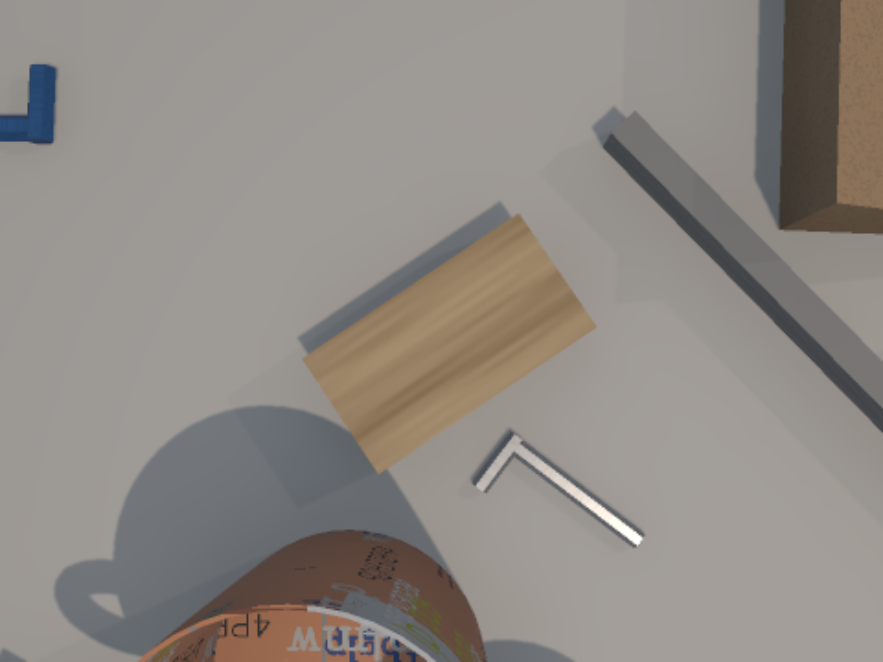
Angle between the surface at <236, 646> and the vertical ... 90°
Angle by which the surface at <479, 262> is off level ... 0°
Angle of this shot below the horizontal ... 87°
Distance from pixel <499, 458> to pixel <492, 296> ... 5.2 centimeters
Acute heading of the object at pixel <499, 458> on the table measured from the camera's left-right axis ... 37°
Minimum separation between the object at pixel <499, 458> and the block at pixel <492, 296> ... 1.3 centimeters
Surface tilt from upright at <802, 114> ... 0°
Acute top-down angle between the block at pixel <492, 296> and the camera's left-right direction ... 34°
